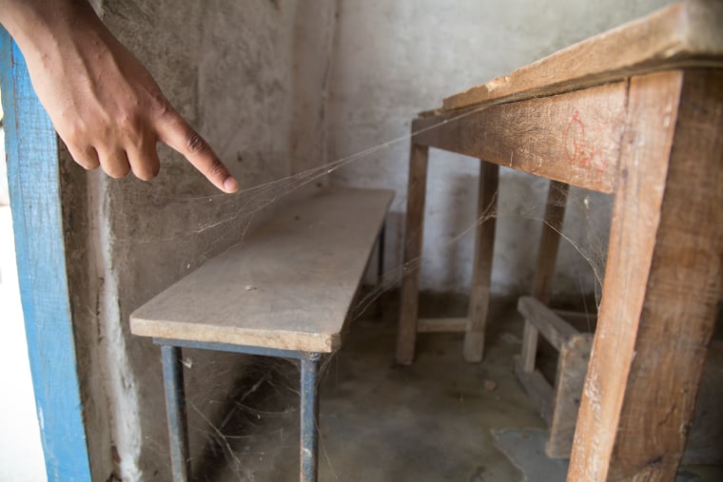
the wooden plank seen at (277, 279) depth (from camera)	984 mm
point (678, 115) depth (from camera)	414 mm
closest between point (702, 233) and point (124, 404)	point (702, 233)
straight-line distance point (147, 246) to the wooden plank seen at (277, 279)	257 mm
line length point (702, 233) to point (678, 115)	107 mm
